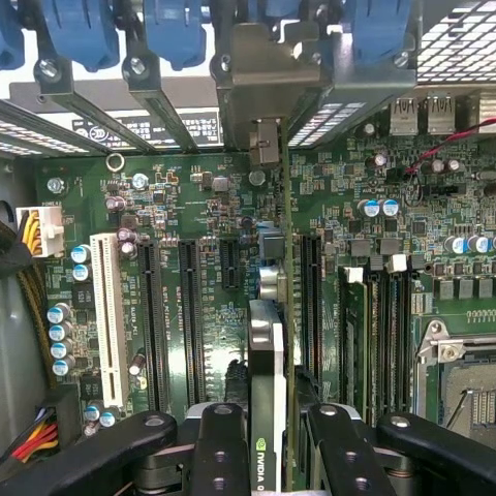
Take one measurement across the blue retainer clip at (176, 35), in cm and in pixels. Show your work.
Actual span ≈ 1.2 cm
Opposite edges: (146, 35), (205, 35)
Apparent span = 205 - 146 = 59 px
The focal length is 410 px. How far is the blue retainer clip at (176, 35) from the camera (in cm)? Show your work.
Depth = focal length * actual span / apparent span = 410 * 1.2 / 59 = 8.3 cm
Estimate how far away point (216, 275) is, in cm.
20.9
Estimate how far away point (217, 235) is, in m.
0.21
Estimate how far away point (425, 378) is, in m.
0.22
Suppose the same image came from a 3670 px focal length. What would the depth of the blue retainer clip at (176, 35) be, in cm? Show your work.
Depth = focal length * actual span / apparent span = 3670 * 1.2 / 59 = 74.6 cm
